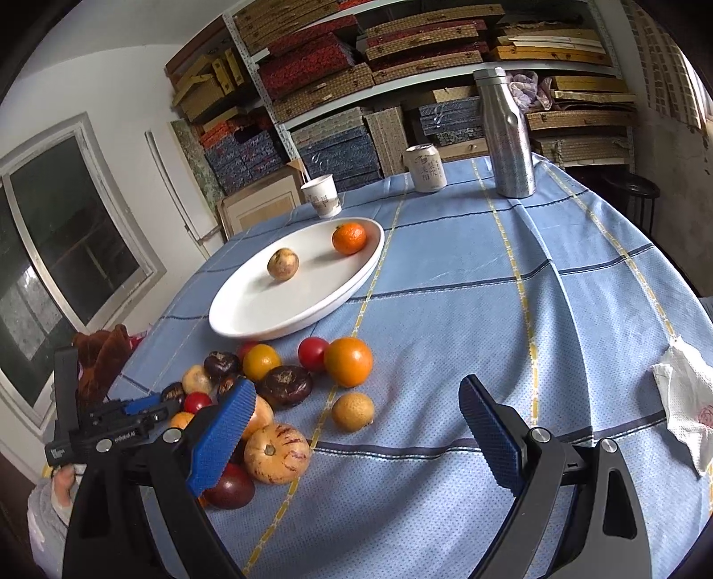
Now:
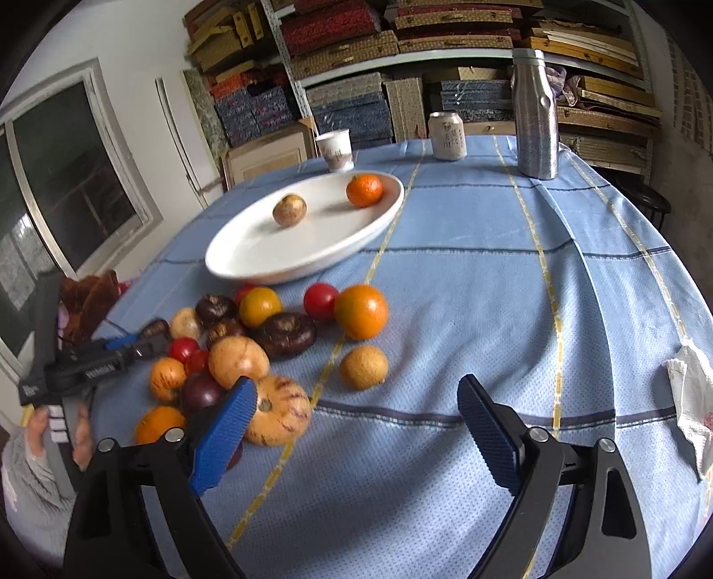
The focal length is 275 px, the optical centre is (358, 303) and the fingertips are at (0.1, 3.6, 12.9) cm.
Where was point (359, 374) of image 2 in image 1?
[347, 418]
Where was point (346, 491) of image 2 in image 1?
[343, 518]
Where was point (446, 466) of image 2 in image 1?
[425, 493]
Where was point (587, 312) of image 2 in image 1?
[563, 333]
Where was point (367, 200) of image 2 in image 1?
[352, 248]
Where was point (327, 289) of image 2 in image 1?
[318, 342]
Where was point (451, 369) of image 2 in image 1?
[432, 405]
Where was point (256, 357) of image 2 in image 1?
[261, 409]
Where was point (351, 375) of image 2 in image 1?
[341, 420]
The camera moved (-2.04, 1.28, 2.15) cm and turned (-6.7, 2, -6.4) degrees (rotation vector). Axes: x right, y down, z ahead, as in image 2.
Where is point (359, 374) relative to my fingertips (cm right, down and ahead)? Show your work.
Same point in image 1: (347, 418)
Lens distortion: small
Without the rotation = (347, 418) rotated by (6.7, -2, 6.4) degrees = (327, 380)
Disparity in x = 327 - 359 = -32 px
Pixels from centre = 327 - 358 = -31 px
Depth = (focal length * move right - pixels from centre * move ahead) / disparity = (275 * (-2.04) - (-31) * 2.15) / (-32) = (-561 - (-66.65)) / (-32) = -494.35 / (-32) = 15.4 cm
Right of the camera = (x - centre x) * depth / focal length = (359 - 358) * 15.4 / 275 = 0.1 cm
Down from the camera = (y - centre y) * depth / focal length = (374 - 303) * 15.4 / 275 = 4.0 cm
From the fingertips = (right, down, depth) - fingertips = (0.1, 4.0, 15.4) - (0.1, 3.6, 12.9) = (0.0, 0.4, 2.5) cm
Is that point where the fingertips would close? no
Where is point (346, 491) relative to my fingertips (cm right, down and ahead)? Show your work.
Same point in image 1: (343, 518)
Lens distortion: too large to triangulate
Depth ≈ 11.9 cm
Right of the camera ≈ -0.6 cm
Down from the camera ≈ 9.8 cm
From the fingertips = (right, down, depth) - fingertips = (-0.6, 9.8, 11.9) - (0.1, 3.6, 12.9) = (-0.7, 6.2, -1.0) cm
Is that point where the fingertips would close? no
